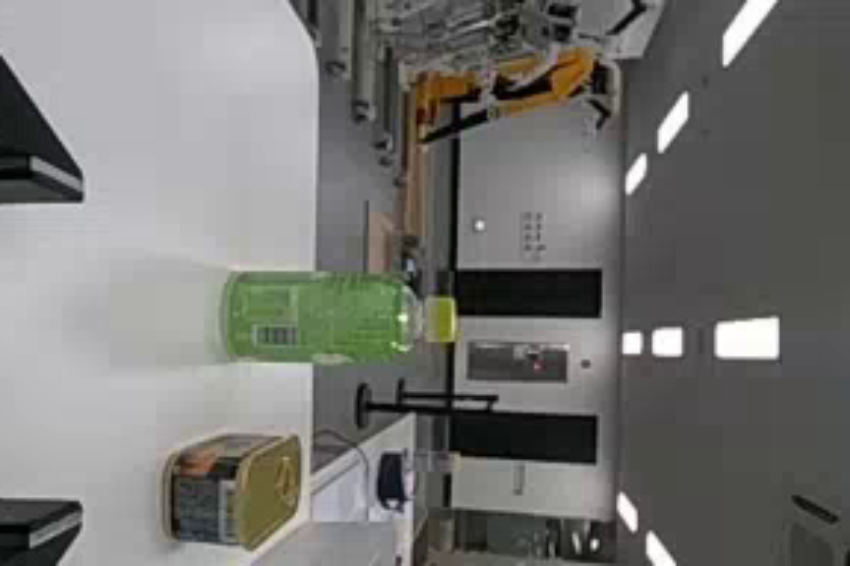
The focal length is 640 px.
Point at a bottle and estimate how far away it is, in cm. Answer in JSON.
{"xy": [311, 316], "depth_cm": 40.9}
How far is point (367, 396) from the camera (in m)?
4.875
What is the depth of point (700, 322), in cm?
577.8
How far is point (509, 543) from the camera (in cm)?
983.0
